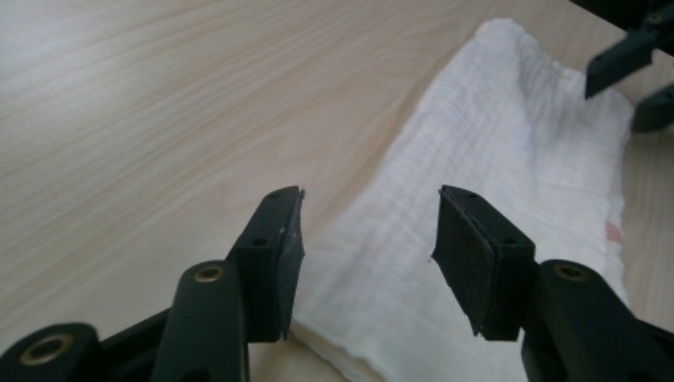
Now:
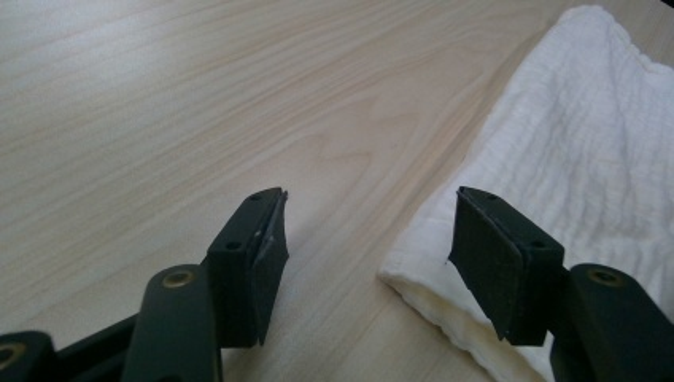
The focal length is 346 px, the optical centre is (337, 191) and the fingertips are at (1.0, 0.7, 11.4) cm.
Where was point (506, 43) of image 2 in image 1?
[422, 63]
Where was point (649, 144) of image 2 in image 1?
[560, 148]
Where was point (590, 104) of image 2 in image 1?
[500, 115]
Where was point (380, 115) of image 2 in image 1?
[289, 153]
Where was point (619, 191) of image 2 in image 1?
[526, 200]
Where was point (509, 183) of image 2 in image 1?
[406, 207]
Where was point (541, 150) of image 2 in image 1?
[443, 169]
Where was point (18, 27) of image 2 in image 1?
out of view
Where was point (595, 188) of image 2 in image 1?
[502, 199]
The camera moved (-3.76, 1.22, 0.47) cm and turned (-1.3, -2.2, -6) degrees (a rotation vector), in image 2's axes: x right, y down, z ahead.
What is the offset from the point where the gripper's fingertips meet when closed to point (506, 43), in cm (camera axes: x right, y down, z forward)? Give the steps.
Same point in image 1: (422, 63)
Lens distortion: small
Without the rotation = (422, 63) rotated by (1.3, 2.2, 6) degrees = (451, 63)
Parallax in x = 451 - 506 = -55 px
Pixels from centre = 451 - 337 = 114 px
Depth = (focal length * move right - pixels from centre * move ahead) / parallax = (346 * (-3.76) - 114 * 0.47) / (-55) = (-1300.96 - 53.58) / (-55) = -1354.54 / (-55) = 24.6 cm
Right of the camera = (x - centre x) * depth / focal length = (506 - 337) * 24.6 / 346 = 12.0 cm
Down from the camera = (y - centre y) * depth / focal length = (43 - 191) * 24.6 / 346 = -10.5 cm
Offset = (right, down, depth) - fingertips = (12.0, -10.5, 24.6) - (1.0, 0.7, 11.4) = (11.0, -11.2, 13.2) cm
If I closed now, would that point be between the fingertips? no
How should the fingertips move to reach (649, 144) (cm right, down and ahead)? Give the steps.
Same point in image 1: (560, 148)
Lens distortion: small
Without the rotation = (560, 148) rotated by (1.3, 2.2, 6) degrees = (584, 164)
Parallax in x = 584 - 649 = -65 px
Pixels from centre = 584 - 337 = 247 px
Depth = (focal length * move right - pixels from centre * move ahead) / parallax = (346 * (-3.76) - 247 * 0.47) / (-65) = (-1300.96 - 116.09) / (-65) = -1417.05 / (-65) = 21.8 cm
Right of the camera ≈ 19.9 cm
Down from the camera ≈ -3.0 cm
Offset = (right, down, depth) - fingertips = (19.9, -3.0, 21.8) - (1.0, 0.7, 11.4) = (18.9, -3.7, 10.4) cm
If I closed now, would that point be between the fingertips? no
